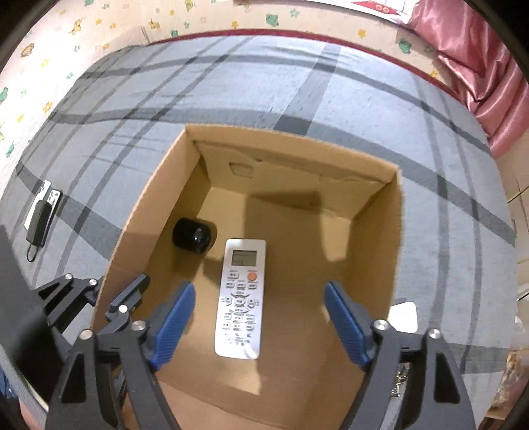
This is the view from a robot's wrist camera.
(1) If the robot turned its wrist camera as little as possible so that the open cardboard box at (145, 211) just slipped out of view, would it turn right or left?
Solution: Right.
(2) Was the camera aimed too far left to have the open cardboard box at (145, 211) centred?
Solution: No.
